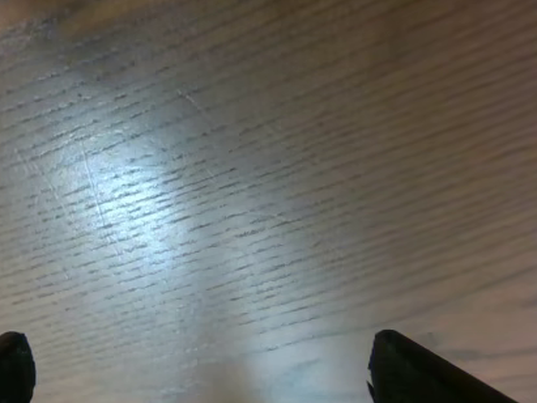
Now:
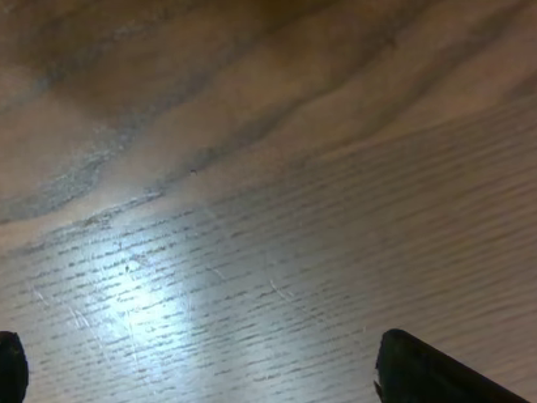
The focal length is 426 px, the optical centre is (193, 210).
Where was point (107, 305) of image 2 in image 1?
[60, 145]
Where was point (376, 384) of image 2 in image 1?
[370, 238]
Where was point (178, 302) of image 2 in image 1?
[145, 141]
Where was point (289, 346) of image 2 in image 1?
[275, 195]
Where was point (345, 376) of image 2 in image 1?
[336, 230]
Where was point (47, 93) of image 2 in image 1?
out of view
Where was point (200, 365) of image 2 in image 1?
[174, 219]
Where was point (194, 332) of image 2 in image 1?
[165, 179]
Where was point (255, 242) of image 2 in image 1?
[238, 59]
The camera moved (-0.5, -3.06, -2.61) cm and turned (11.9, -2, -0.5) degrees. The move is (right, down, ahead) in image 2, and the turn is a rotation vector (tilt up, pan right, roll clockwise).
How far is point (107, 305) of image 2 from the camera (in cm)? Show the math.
In image 1: (60, 145)
Lens distortion: small
Without the rotation = (60, 145) rotated by (-11.9, 2, 0.5) degrees = (78, 233)
Shift in y = 233 - 305 = -72 px
Pixels from centre = 233 - 210 = 23 px
Depth = (focal length * move down - pixels from centre * move ahead) / shift = (426 * (-3.06) - 23 * (-2.61)) / (-72) = (-1303.56 - (-60.03)) / (-72) = -1243.53 / (-72) = 17.3 cm
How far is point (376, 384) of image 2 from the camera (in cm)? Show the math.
In image 1: (370, 238)
Lens distortion: small
Without the rotation = (370, 238) rotated by (-11.9, 2, 0.5) degrees = (394, 332)
Shift in y = 332 - 384 = -52 px
Pixels from centre = 332 - 210 = 122 px
Depth = (focal length * move down - pixels from centre * move ahead) / shift = (426 * (-3.06) - 122 * (-2.61)) / (-52) = (-1303.56 - (-318.42)) / (-52) = -985.14 / (-52) = 18.9 cm
